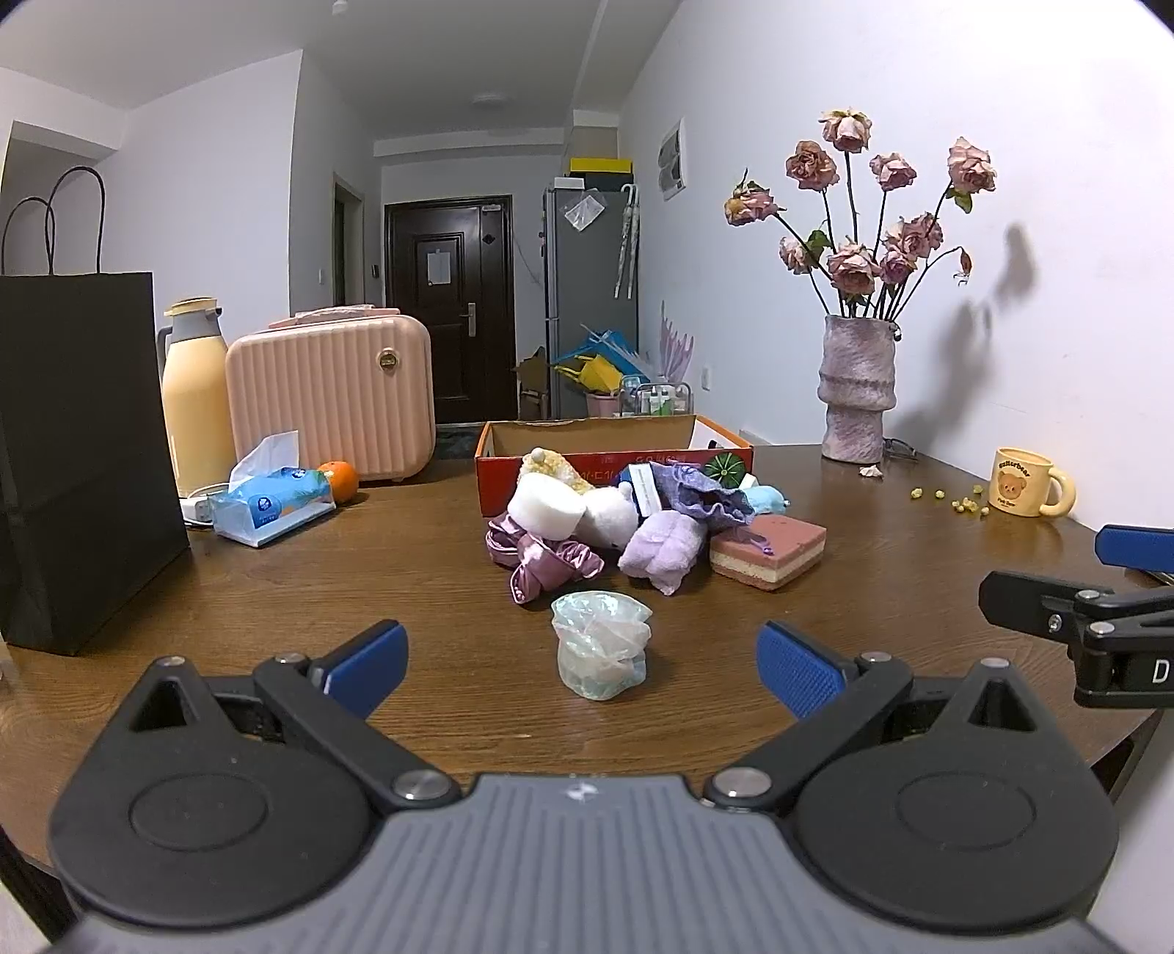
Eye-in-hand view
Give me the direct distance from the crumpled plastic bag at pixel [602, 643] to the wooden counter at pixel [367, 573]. 28.0 cm
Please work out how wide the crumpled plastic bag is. 5.3 cm
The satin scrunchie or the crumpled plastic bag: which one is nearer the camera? The crumpled plastic bag
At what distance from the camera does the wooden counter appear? 48.9 cm
